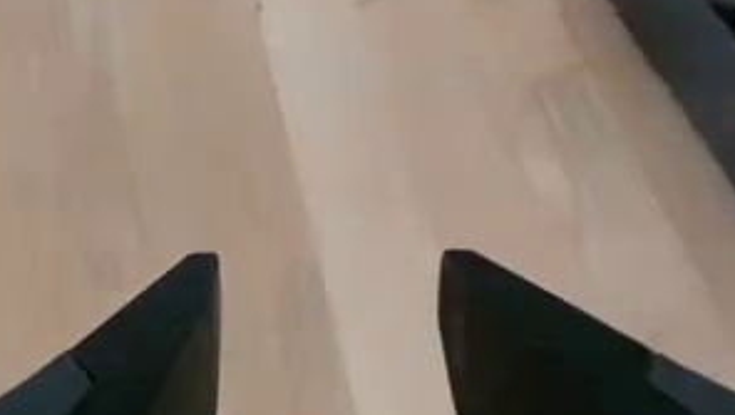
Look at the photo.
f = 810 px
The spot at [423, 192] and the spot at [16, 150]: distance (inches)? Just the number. 7.2
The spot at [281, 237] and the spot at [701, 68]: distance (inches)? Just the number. 7.2
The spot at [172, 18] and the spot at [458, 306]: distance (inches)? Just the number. 12.6
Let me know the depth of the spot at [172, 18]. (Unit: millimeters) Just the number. 383
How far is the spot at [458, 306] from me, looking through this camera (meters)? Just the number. 0.100
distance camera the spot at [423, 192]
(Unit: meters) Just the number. 0.345
